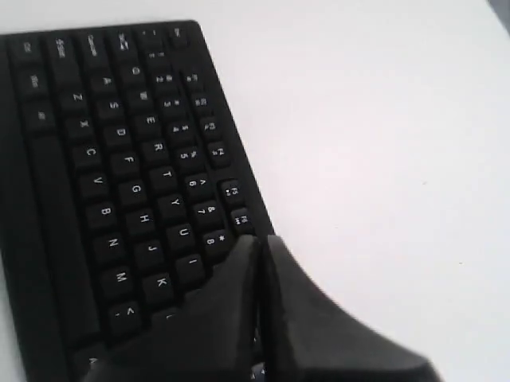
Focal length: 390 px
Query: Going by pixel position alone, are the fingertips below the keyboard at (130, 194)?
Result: yes
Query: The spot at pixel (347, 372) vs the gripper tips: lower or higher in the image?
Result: lower
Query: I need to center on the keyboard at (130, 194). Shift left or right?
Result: left
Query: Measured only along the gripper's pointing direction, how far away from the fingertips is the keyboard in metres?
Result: 0.110
